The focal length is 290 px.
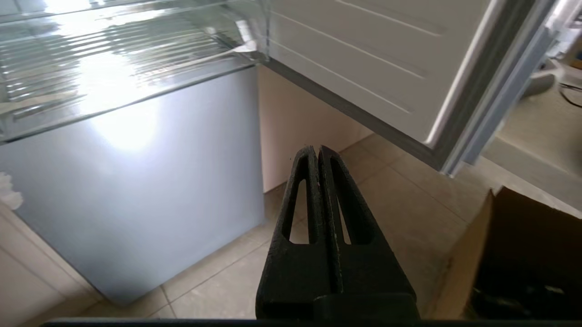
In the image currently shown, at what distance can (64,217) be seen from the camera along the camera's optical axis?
0.687 metres

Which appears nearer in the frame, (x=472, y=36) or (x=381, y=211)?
(x=472, y=36)

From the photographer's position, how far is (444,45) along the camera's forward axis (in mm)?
331

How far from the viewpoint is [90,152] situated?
2.084 ft

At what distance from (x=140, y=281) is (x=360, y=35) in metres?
1.034

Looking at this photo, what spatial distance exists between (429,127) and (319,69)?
21.5cm

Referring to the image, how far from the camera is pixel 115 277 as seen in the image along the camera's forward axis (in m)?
0.916

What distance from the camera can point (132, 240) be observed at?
0.863 m

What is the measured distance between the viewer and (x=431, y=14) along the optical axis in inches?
12.83

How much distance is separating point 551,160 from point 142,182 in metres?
0.828

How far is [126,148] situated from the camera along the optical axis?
2.218 feet

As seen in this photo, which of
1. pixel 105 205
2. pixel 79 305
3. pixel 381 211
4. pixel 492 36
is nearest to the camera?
pixel 492 36

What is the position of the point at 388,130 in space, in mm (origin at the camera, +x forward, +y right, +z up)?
(451, 153, 53)

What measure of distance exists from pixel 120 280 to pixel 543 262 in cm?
141.4

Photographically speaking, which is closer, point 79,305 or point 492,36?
point 492,36

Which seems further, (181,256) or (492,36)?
(181,256)

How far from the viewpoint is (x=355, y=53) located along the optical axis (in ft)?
1.429

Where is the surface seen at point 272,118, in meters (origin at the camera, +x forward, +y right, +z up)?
(1.016, -0.062, 0.157)

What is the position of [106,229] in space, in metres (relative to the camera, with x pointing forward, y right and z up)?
(0.781, -0.492, -0.176)

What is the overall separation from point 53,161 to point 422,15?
2.339 ft

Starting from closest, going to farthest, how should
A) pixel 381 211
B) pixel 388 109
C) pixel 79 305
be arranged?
pixel 388 109 < pixel 79 305 < pixel 381 211

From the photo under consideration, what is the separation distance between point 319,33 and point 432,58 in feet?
0.635

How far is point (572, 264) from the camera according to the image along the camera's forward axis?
92.8cm
